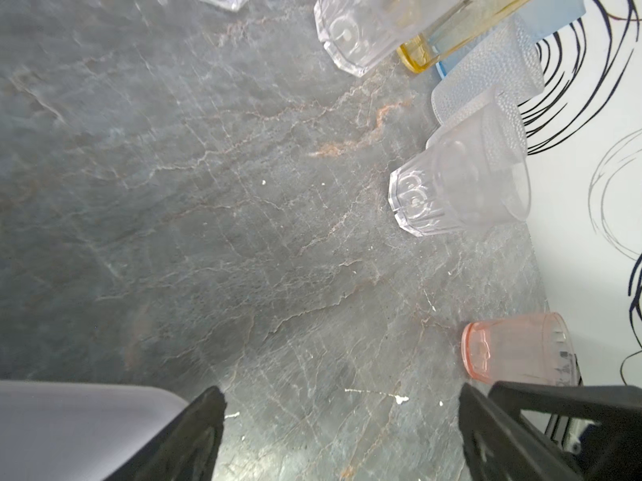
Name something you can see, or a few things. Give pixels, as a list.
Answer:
- short pink glass (514, 354)
- faceted clear glass (460, 191)

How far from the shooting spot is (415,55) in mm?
296

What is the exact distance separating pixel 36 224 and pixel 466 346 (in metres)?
0.32

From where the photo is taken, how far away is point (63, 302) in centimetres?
11.4

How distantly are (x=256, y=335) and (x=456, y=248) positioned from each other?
240 millimetres

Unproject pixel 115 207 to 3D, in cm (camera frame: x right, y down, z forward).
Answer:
(-9.1, -1.4, 12.9)

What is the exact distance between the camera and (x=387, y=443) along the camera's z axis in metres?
0.19

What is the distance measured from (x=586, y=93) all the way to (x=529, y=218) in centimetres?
20.5

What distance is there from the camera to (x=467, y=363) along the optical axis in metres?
0.26

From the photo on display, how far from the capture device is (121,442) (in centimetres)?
11.4

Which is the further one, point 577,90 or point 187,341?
point 577,90

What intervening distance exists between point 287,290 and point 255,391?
5.4 centimetres

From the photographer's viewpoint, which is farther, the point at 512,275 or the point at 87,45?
the point at 512,275

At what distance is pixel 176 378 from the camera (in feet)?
0.42

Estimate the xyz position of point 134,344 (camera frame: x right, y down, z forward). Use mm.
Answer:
(-80, 42, 123)

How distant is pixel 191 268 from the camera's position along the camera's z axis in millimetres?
141

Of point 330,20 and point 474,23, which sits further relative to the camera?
point 474,23

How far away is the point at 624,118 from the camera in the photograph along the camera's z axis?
14.86 inches
